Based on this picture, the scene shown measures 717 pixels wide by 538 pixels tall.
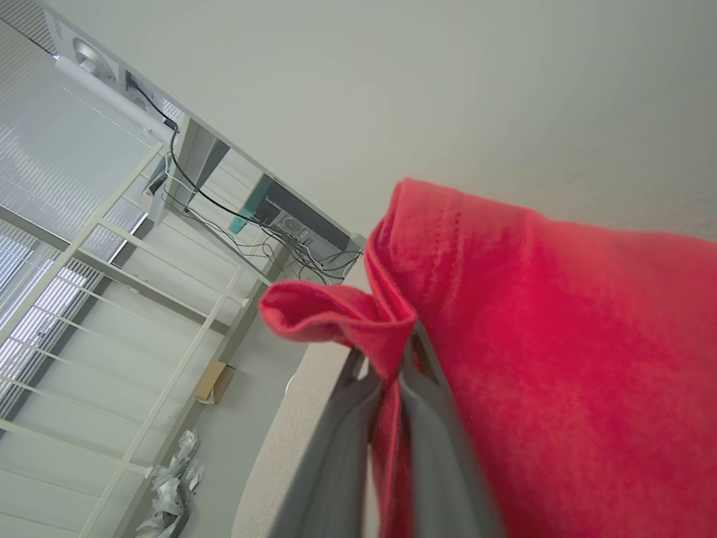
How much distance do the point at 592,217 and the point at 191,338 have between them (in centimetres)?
250.1

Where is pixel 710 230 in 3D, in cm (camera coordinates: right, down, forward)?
(16.6, -1.9, 16.0)

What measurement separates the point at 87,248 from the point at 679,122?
103.05 inches

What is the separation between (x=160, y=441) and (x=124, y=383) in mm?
408

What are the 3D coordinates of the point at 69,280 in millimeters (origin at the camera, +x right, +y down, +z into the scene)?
(-1599, 67, 2141)

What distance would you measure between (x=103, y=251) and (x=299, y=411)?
2.28m

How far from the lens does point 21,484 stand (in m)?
1.82

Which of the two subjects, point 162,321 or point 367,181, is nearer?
point 367,181

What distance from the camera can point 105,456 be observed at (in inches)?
81.61

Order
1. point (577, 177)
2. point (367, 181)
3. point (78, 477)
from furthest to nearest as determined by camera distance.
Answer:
1. point (78, 477)
2. point (367, 181)
3. point (577, 177)

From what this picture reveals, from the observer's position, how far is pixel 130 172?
2282mm

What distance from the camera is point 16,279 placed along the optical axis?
2.00 metres

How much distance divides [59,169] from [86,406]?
4.251 ft

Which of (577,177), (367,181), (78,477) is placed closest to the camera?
(577,177)

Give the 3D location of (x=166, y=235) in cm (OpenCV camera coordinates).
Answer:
(-117.5, -20.4, 239.0)

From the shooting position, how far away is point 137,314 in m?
2.29

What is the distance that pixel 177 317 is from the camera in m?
2.36

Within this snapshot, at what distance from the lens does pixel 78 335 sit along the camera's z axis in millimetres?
2157

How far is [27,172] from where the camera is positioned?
2.00m

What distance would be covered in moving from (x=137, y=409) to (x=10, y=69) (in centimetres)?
188.7

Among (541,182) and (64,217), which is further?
(64,217)

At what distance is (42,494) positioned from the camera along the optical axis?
6.051 ft

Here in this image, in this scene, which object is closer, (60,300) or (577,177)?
(577,177)
